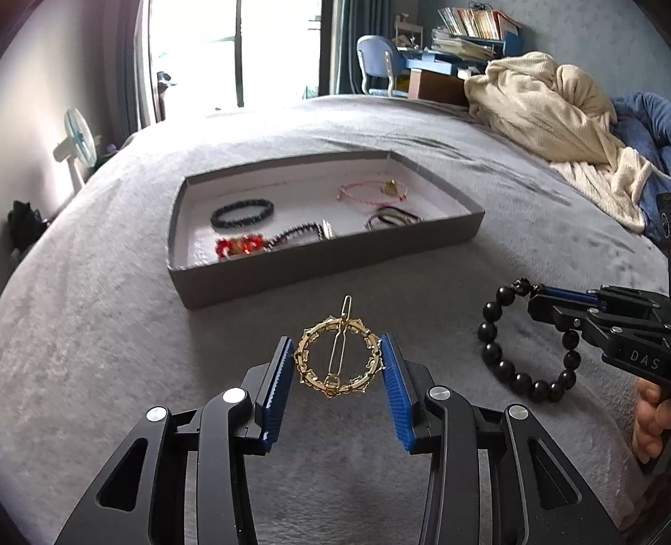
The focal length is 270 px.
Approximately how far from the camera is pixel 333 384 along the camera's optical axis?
0.113 meters

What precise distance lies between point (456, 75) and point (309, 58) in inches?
61.79

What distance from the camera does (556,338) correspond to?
168 millimetres

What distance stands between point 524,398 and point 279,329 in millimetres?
168

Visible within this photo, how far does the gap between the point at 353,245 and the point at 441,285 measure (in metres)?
0.080

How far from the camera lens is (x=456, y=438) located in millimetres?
55

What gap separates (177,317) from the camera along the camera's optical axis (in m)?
0.168

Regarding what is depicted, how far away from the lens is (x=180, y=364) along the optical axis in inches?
5.53

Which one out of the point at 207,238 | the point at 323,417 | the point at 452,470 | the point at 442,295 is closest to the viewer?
the point at 452,470

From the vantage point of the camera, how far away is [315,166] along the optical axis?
344mm

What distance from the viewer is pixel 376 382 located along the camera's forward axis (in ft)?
0.471

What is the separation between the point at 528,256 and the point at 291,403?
0.286 meters

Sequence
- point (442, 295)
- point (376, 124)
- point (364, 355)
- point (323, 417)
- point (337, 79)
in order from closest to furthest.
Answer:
point (323, 417) < point (364, 355) < point (442, 295) < point (376, 124) < point (337, 79)

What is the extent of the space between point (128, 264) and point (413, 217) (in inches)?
12.00

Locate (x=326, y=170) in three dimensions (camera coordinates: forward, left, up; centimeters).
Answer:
(35.4, 1.3, 14.0)

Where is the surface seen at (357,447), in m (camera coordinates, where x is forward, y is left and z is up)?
(0.113, -0.011, -0.087)

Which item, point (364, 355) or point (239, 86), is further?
point (239, 86)

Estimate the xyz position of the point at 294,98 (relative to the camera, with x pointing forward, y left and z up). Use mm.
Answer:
(2263, 416, 1734)

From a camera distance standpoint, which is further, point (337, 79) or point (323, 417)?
point (337, 79)

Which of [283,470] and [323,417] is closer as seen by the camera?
[283,470]

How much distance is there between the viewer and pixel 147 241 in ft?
0.775

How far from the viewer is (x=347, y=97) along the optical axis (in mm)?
936

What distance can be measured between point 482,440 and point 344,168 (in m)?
0.361
